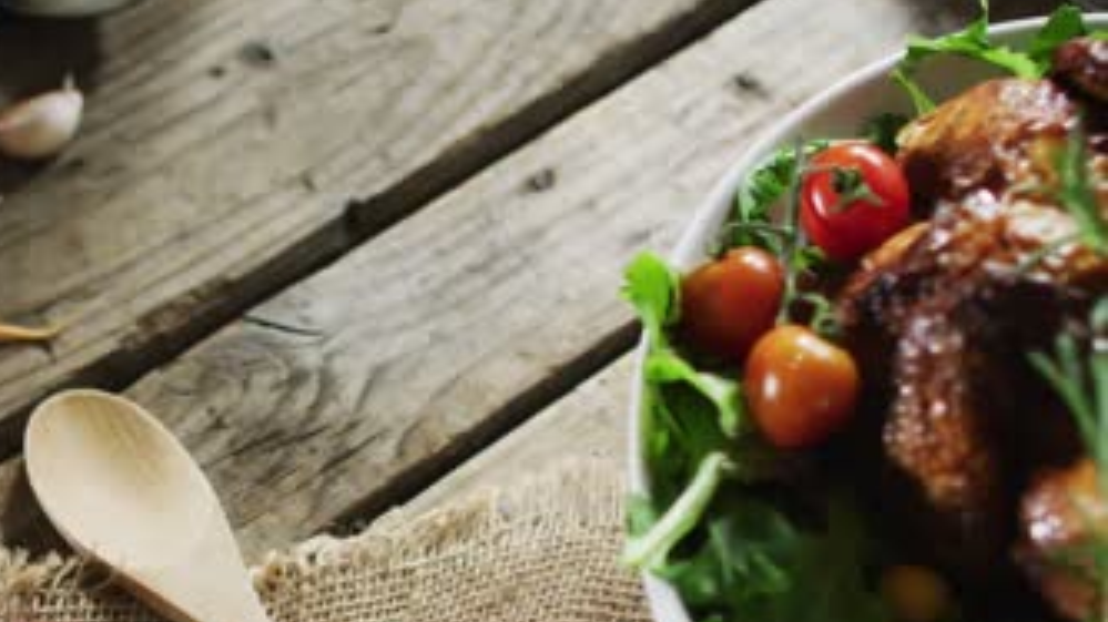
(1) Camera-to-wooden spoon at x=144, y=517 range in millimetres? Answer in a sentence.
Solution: I'd estimate 869 mm.
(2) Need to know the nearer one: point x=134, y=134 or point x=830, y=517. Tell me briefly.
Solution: Closer: point x=830, y=517
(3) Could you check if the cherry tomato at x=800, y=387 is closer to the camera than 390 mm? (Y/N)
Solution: N.
